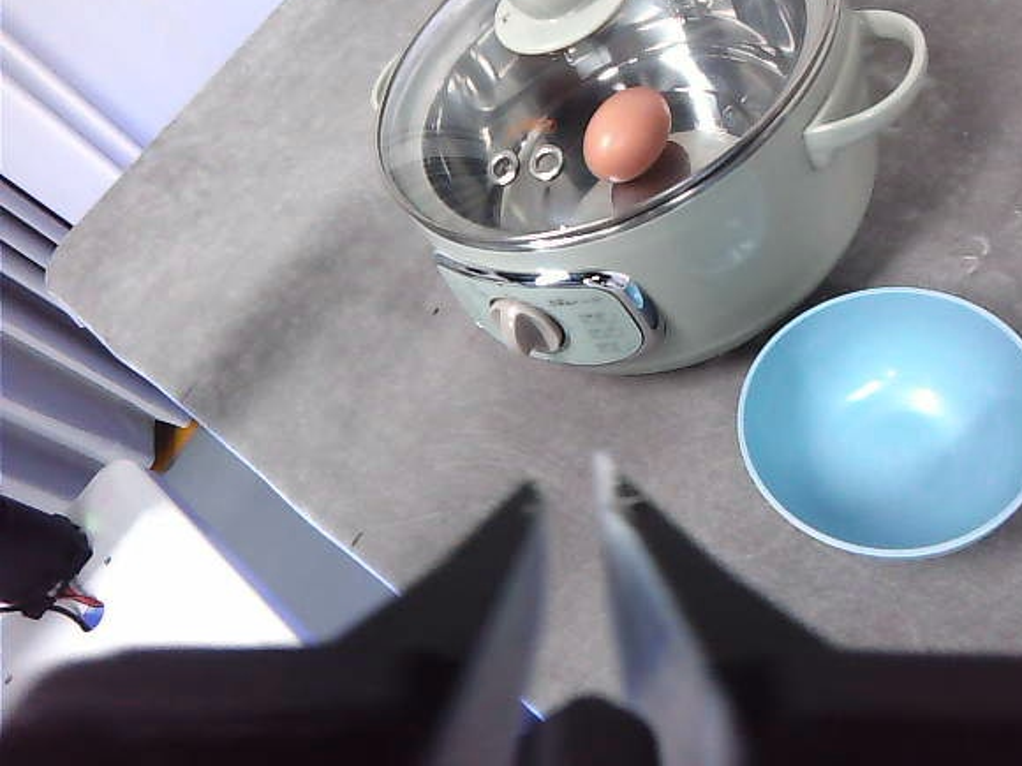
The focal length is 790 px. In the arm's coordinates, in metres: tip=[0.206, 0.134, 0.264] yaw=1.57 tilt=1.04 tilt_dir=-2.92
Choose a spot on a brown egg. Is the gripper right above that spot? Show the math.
Brown egg: at (629, 132)
Spot straight below the gripper: (786, 750)
Error right in the picture: about -0.027 m
Error up in the picture: about 0.283 m
Picture right, in the arm's axes = (cos(yaw), sin(yaw)) = (cos(1.57), sin(1.57)) = (0.001, 1.000)
Picture up, in the arm's axes = (-sin(yaw), cos(yaw)) = (-1.000, 0.001)
Move = error right * picture right + error up * picture up = -0.027 * (0.001, 1.000) + 0.283 * (-1.000, 0.001) = (-0.283, -0.027) m
Target = tip + move = (0.206, 0.134) + (-0.283, -0.027) = (-0.077, 0.107) m
Length of the move = sqrt((-0.283)^2 + (-0.027)^2) = 0.284 m
Lined up (within 0.02 m)? 0.284 >= 0.02, so no
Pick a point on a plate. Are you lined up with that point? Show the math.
Plate: at (897, 419)
Spot straight below the gripper: (786, 750)
Error right in the picture: about 0.073 m
Error up in the picture: about 0.130 m
Picture right, in the arm's axes = (cos(yaw), sin(yaw)) = (cos(1.57), sin(1.57)) = (0.001, 1.000)
Picture up, in the arm's axes = (-sin(yaw), cos(yaw)) = (-1.000, 0.001)
Move = error right * picture right + error up * picture up = 0.073 * (0.001, 1.000) + 0.130 * (-1.000, 0.001) = (-0.130, 0.073) m
Target = tip + move = (0.206, 0.134) + (-0.130, 0.073) = (0.076, 0.207) m
Length of the move = sqrt((-0.130)^2 + 0.073^2) = 0.149 m
Lined up (within 0.02 m)? 0.149 >= 0.02, so no
